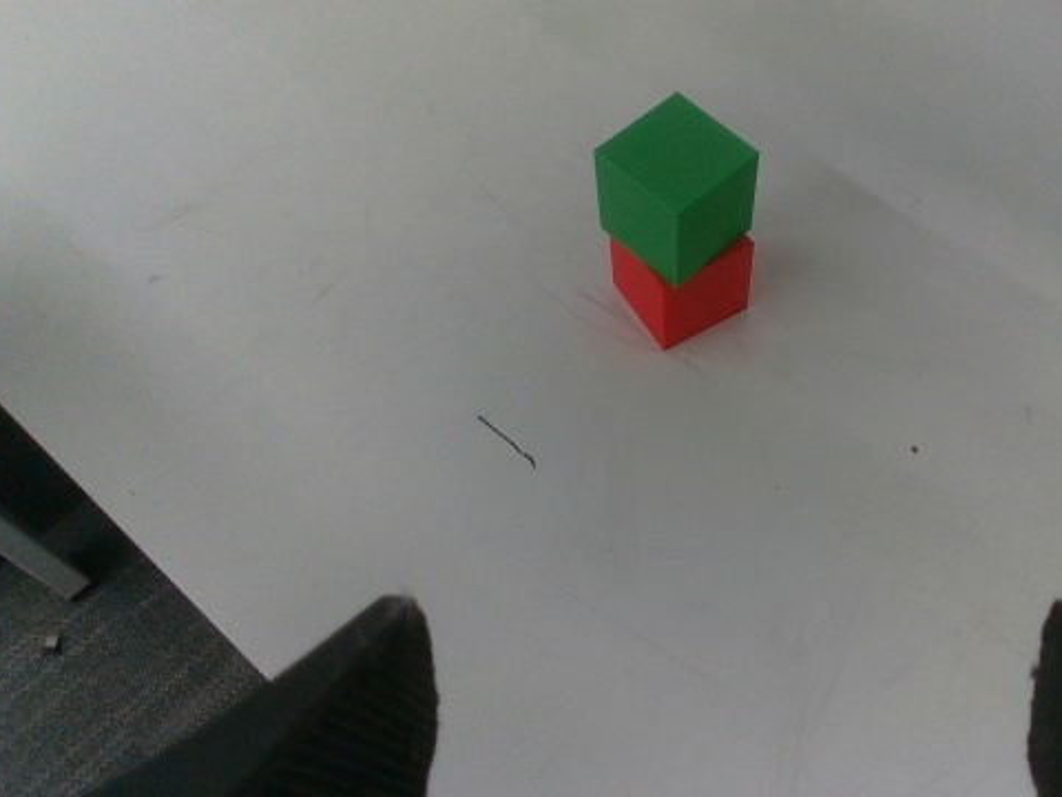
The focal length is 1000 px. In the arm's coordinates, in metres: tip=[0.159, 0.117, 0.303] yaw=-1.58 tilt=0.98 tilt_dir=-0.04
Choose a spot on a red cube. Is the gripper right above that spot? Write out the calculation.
Red cube: at (689, 299)
Spot straight below the gripper: below the image
Error right in the image ≈ 0.005 m
Error up in the image ≈ 0.265 m
Image right, in the arm's axes = (cos(yaw), sin(yaw)) = (cos(-1.58), sin(-1.58)) = (-0.009, -1.000)
Image up, in the arm's axes = (-sin(yaw), cos(yaw)) = (1.000, -0.009)
Move = error right * image right + error up * image up = 0.005 * (-0.009, -1.000) + 0.265 * (1.000, -0.009) = (0.265, -0.007) m
Goal = tip + move = (0.159, 0.117) + (0.265, -0.007) = (0.424, 0.110) m
Distance to move = sqrt(0.265^2 + (-0.007)^2) = 0.265 m
Lined up (within 0.02 m)? 0.265 >= 0.02, so no
